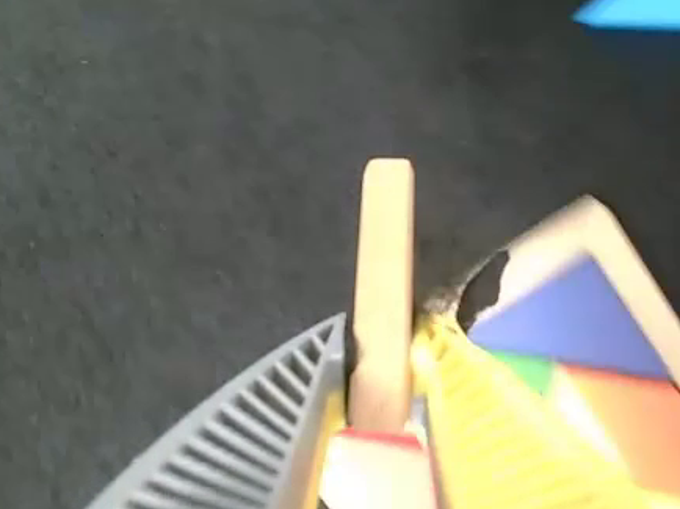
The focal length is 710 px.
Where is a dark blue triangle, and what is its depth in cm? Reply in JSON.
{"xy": [575, 321], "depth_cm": 20.2}
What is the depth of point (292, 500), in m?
0.091
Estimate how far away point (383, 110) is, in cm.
19.2
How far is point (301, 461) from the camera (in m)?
0.096
